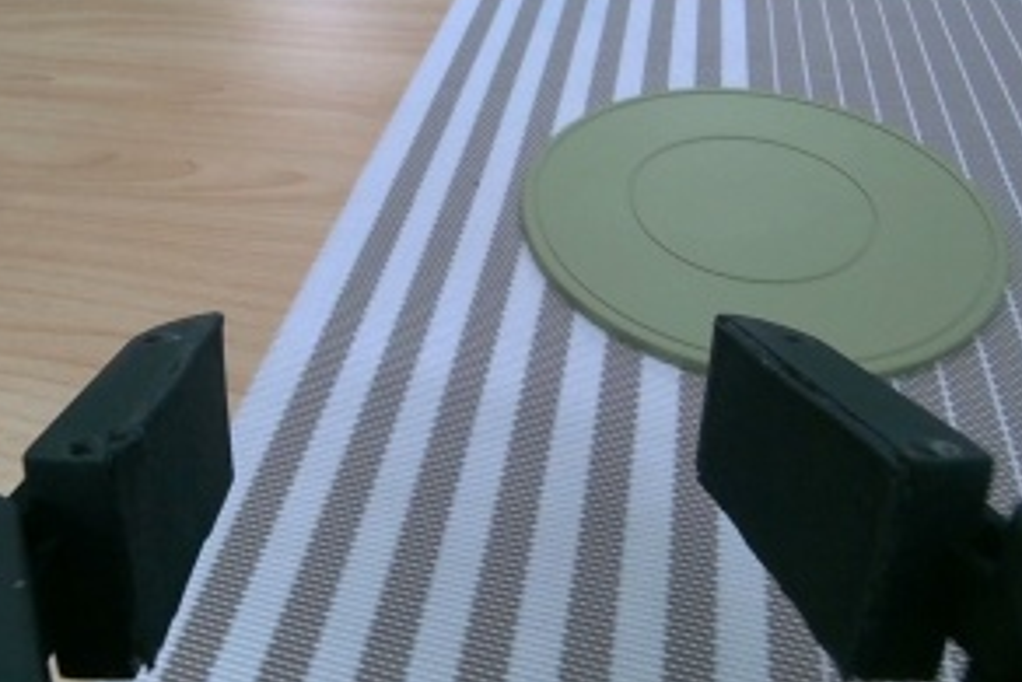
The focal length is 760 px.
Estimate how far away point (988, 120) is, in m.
0.30
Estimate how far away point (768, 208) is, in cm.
27.1
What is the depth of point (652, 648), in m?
0.17
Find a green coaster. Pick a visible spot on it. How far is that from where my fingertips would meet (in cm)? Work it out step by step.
Where the fingertips would meet: pixel (464, 362), depth ≈ 11.2 cm
Green coaster: pixel (736, 204), depth ≈ 27.3 cm
Forward = object depth − fingertip depth = 27.3 − 11.2 = 16.1 cm
Right of the fingertips ≈ 11.1 cm
Down from the fingertips ≈ -4.7 cm
Total distance = √(forward² + right² + down²) = √(16.1² + 11.1² + (-4.7)²) = 20.1 cm
